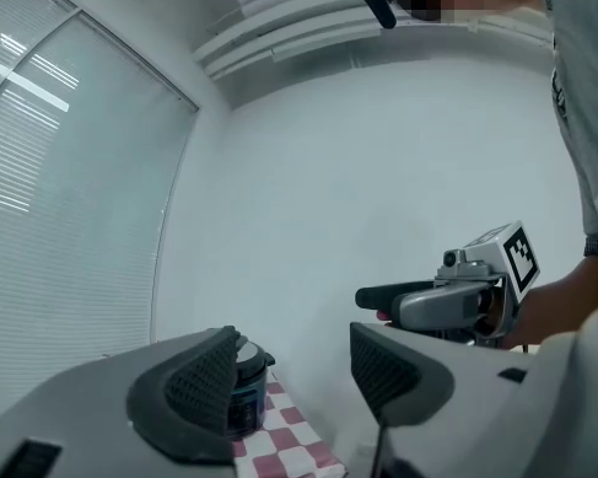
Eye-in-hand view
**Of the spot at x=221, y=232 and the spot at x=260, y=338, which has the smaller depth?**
The spot at x=260, y=338

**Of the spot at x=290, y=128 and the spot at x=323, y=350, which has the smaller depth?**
The spot at x=323, y=350

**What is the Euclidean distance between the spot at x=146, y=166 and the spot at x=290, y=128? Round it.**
Around 89 cm

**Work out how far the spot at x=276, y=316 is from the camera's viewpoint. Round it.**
Around 84 cm

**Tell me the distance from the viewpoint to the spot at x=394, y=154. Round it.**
Around 82 cm

